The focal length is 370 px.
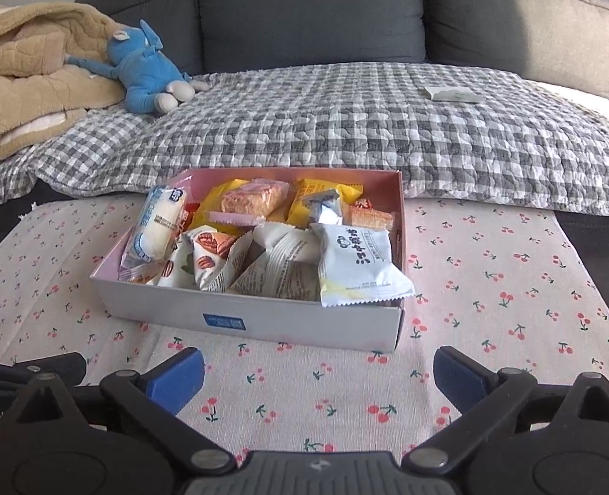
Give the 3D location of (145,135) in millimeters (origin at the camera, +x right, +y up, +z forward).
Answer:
(-256, 183, 541)

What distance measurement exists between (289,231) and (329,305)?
0.077m

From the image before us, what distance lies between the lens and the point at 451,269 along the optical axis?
0.313 meters

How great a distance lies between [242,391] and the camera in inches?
9.21

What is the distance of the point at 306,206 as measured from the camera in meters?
0.320

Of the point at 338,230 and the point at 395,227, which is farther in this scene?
the point at 395,227

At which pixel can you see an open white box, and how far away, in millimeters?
(272,319), 251 millimeters

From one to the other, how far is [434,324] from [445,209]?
0.169m

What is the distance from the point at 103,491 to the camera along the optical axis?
42 mm

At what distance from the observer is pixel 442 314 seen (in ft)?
0.895

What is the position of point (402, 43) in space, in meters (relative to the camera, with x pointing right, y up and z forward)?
(0.231, 0.494, 0.774)

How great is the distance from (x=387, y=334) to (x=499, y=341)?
0.093 meters

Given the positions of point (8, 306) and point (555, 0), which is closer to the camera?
point (8, 306)

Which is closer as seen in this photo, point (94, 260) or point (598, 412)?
point (598, 412)

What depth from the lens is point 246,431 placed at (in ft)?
0.690

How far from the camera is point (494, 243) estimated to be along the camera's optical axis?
336mm

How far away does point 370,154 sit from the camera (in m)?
0.412

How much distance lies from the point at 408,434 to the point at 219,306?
15.3cm
